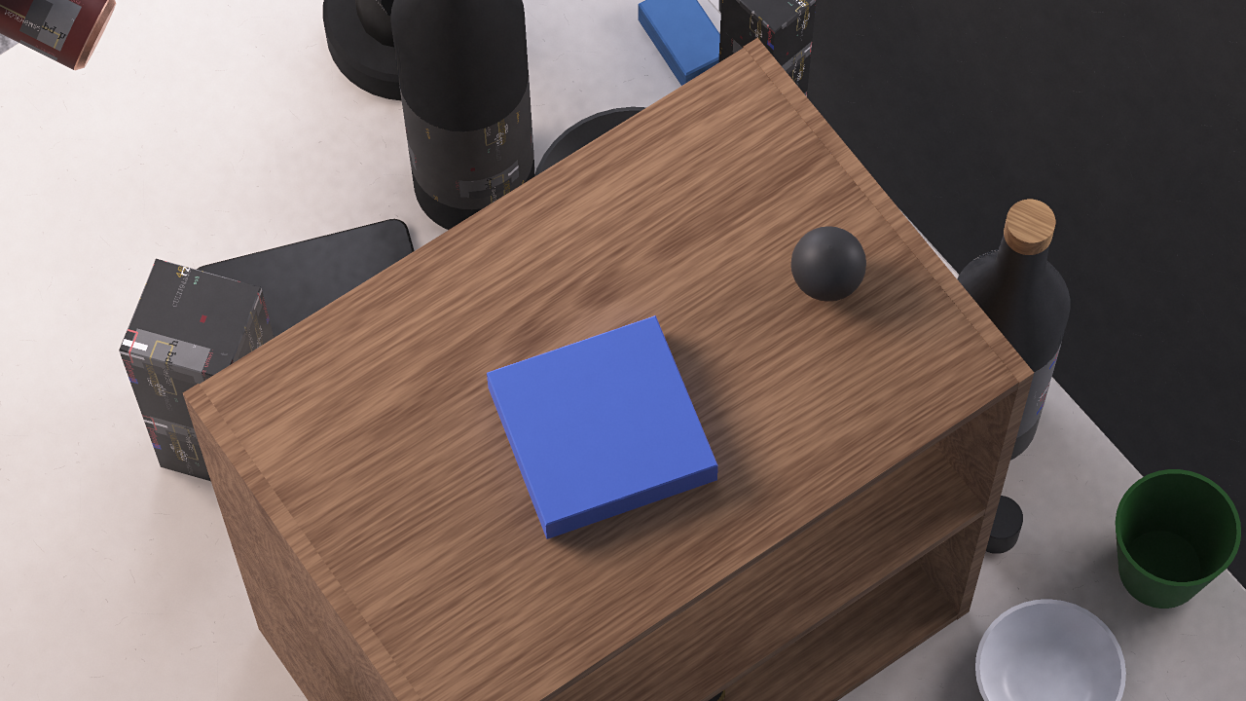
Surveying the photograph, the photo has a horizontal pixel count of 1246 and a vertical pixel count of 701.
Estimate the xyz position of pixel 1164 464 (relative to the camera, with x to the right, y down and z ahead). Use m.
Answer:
(0.488, 0.103, 2.900)

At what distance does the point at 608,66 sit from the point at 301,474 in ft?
2.129

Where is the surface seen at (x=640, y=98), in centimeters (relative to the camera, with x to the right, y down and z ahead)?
(1.2, -18.4, 234.9)

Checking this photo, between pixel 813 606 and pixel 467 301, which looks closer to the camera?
pixel 467 301

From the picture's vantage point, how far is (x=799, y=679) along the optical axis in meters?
2.153

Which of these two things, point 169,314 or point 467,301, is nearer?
point 467,301

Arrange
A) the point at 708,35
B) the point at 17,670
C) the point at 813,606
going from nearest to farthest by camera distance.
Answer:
1. the point at 813,606
2. the point at 17,670
3. the point at 708,35

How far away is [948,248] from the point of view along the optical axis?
3030 millimetres

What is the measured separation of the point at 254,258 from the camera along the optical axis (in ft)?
7.505

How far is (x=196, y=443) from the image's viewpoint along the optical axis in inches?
85.23

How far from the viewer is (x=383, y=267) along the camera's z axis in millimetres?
2284

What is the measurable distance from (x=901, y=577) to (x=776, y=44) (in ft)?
1.218

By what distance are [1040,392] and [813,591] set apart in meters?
0.260

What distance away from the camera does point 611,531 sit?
178.3 cm

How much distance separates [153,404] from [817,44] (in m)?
1.058

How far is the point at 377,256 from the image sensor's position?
7.505 feet

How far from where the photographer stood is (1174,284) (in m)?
2.654

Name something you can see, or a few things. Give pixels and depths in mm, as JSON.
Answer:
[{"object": "block", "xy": [681, 35], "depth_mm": 2341}, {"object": "box", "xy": [602, 426], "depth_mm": 1785}]
